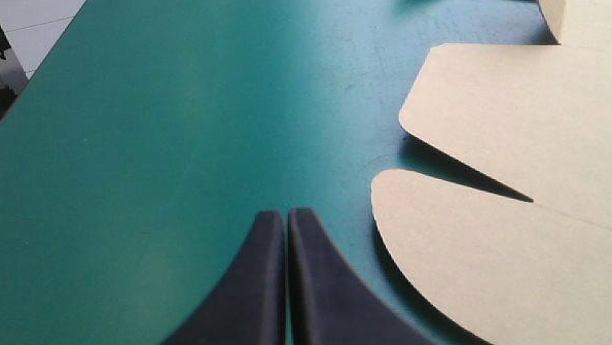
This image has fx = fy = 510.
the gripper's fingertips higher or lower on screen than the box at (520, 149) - lower
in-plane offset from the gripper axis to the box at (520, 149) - 17 cm right, then 8 cm down
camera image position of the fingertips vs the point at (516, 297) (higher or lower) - higher
